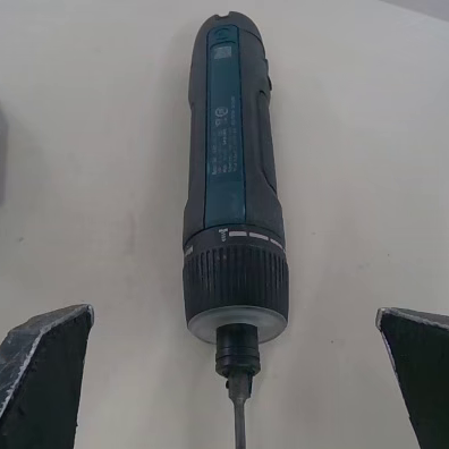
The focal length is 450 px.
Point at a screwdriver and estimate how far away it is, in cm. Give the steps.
Position in the image: (234, 235)
Endpoints: (182, 273), (287, 267)
Size in pixels = √((287 − 182)² + (273 − 267)²) = 105 px
True size ≈ 3.8 cm
Depth = focal length × true size ÷ size in pixels = 450 × 3.8 ÷ 105 = 16.3 cm
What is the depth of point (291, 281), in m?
0.18
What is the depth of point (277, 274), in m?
0.15
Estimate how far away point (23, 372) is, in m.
0.07
